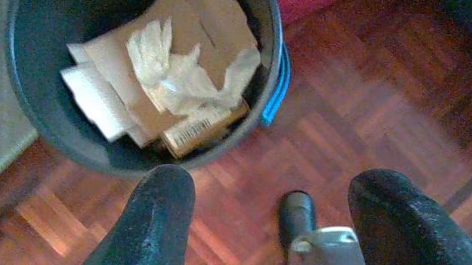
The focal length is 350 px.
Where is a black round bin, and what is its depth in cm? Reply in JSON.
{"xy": [67, 1], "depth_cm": 45.3}
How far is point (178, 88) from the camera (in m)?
0.506
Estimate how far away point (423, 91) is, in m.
0.654
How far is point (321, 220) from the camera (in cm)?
65.0
